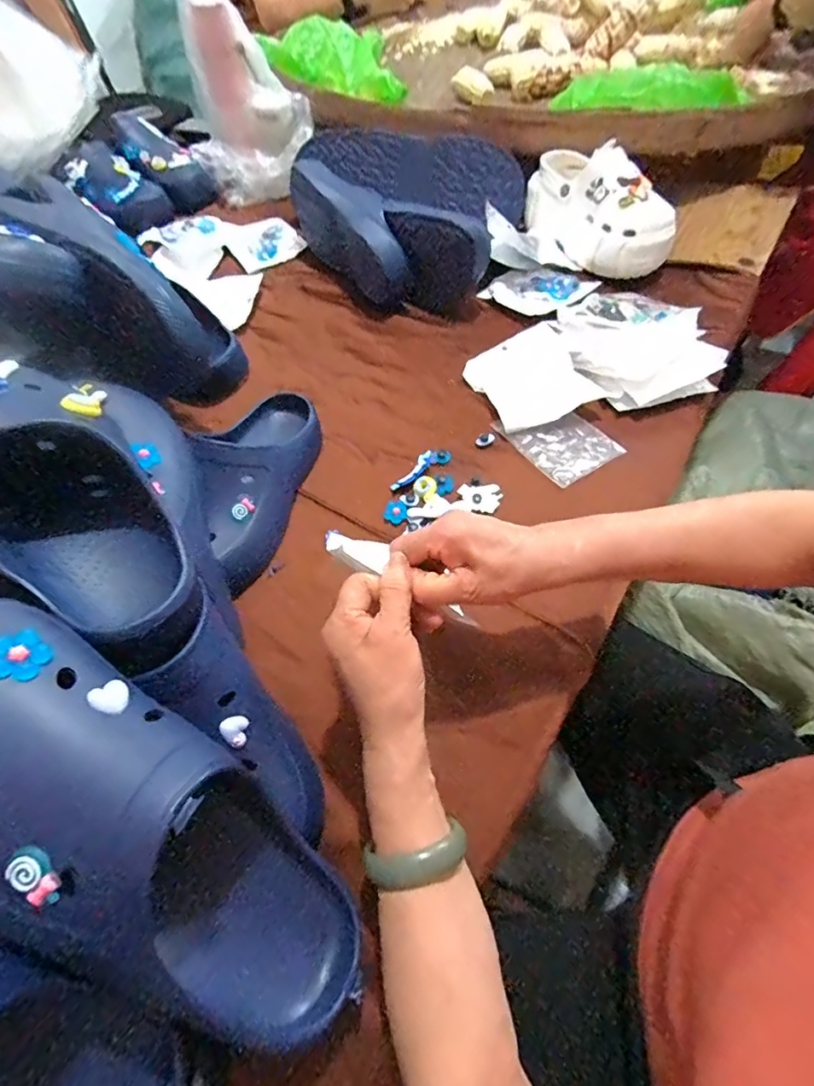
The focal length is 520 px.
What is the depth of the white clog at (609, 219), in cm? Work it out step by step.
Edge pixels: (524, 214), (676, 214)
Physical size ≈ 21.0 cm
Size in pixels = 676 − 524 = 152 px
Depth = focal length × physical size ÷ size in pixels = 520 × 21.0 ÷ 152 = 71.8 cm
